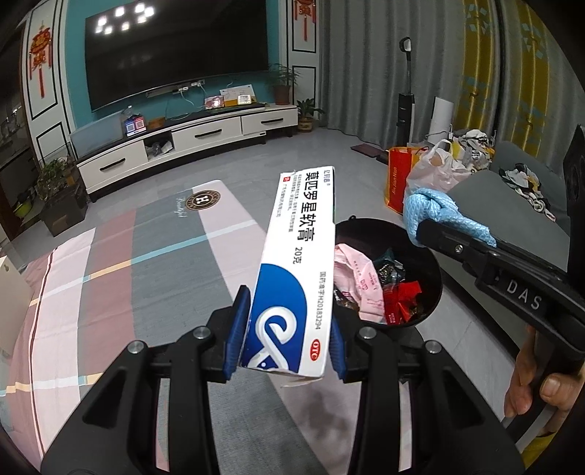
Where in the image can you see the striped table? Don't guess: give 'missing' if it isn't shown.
(x=110, y=292)

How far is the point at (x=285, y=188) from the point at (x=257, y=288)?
0.072 m.

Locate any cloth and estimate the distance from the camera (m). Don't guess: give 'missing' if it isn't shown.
(x=435, y=212), 0.127 m

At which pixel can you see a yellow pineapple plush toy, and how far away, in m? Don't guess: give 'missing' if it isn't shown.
missing

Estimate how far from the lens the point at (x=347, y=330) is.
0.080 m.

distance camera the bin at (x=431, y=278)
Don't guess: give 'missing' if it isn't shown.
0.319 m.

